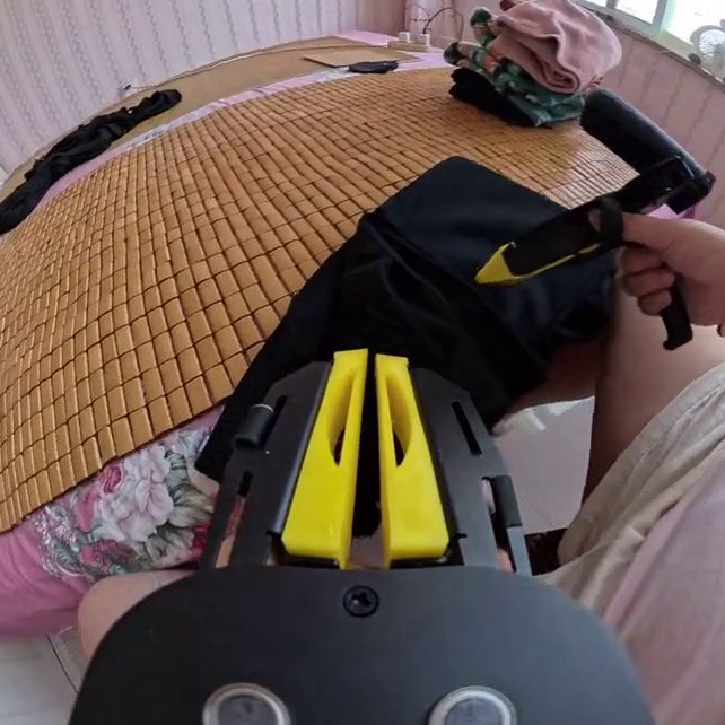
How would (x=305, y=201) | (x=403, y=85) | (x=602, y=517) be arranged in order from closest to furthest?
1. (x=602, y=517)
2. (x=305, y=201)
3. (x=403, y=85)

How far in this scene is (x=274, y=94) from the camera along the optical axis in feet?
2.573

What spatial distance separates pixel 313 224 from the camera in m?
0.456

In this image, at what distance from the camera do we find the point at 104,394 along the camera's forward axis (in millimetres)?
331

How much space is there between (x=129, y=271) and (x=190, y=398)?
0.281 metres

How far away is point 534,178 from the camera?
515 mm

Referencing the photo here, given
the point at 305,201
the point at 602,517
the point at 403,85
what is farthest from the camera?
the point at 403,85

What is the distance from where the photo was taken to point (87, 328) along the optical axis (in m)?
0.376

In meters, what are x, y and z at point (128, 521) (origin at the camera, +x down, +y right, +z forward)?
(0.175, -0.258, 0.270)

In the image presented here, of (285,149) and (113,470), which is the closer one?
(113,470)

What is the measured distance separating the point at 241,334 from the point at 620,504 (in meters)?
0.443

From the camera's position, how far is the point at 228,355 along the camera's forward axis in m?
0.358

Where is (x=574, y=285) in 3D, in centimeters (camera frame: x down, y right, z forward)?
(-10.5, 29.1, 37.1)

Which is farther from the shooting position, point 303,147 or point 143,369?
point 303,147

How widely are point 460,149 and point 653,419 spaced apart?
24.00 inches

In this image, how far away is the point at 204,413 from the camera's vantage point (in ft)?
1.078

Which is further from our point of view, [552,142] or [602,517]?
[552,142]

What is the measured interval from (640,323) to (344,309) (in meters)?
0.376

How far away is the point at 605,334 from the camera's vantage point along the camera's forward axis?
14.32 inches

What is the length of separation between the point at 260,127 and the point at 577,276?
78.7cm

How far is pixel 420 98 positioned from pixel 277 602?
1059 mm

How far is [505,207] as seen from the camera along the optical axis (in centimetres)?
42.8

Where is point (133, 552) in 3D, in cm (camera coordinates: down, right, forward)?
(21.3, -25.7, 26.5)
